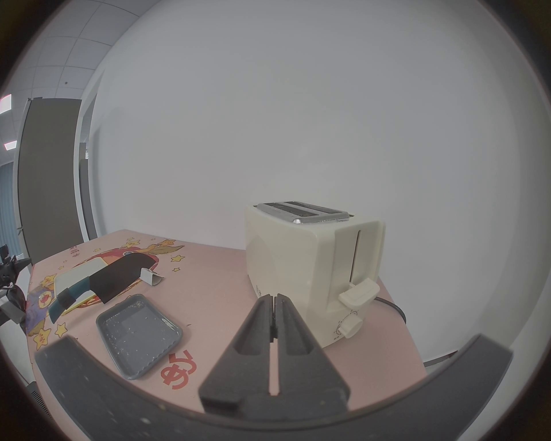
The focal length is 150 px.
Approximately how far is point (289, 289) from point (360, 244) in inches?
3.25

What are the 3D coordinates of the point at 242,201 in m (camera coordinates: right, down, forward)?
(-0.090, -0.054, 0.409)

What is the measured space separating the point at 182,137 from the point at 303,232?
533 mm

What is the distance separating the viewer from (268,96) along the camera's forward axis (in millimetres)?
326

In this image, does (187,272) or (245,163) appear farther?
(245,163)

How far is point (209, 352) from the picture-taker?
0.142 m

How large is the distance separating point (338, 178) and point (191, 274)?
1.371 feet

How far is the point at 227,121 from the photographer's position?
0.368m

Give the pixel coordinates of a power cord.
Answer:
(392,305)

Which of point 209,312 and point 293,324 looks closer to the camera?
point 293,324

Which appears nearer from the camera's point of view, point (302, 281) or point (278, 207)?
point (302, 281)

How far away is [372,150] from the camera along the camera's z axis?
29.6cm

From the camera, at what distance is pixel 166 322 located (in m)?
0.166

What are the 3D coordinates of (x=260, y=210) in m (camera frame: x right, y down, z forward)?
(-0.022, -0.014, 0.219)

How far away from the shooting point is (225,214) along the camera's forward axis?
17.05 inches

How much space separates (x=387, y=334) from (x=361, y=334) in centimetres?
4.2

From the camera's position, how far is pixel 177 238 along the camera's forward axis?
515 mm

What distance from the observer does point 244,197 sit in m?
0.406
